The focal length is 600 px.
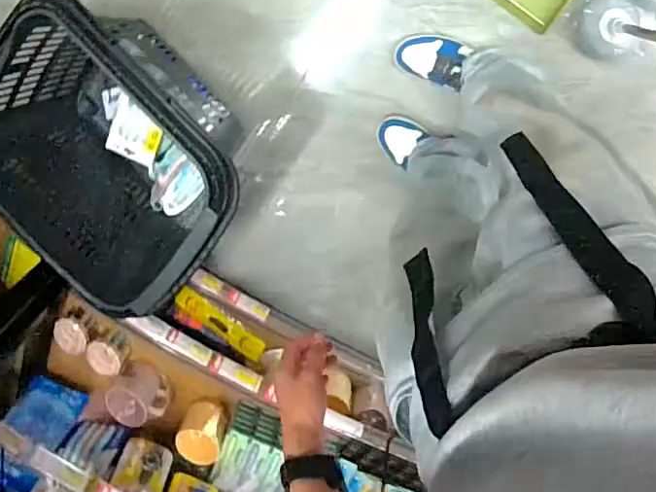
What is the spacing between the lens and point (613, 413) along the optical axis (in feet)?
0.815

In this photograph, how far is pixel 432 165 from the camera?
1.183 metres

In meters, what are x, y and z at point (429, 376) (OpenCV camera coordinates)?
(0.077, 0.103, 0.461)

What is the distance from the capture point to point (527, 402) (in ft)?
1.001

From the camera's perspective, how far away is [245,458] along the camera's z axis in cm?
110.5

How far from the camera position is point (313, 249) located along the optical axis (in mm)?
1403

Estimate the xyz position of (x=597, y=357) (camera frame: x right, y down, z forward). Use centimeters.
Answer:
(13.9, 6.1, 29.0)

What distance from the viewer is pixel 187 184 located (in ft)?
4.179

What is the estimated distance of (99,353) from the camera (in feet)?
3.594

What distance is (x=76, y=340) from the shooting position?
1090 mm

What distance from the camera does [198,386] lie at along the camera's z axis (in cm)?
113.9
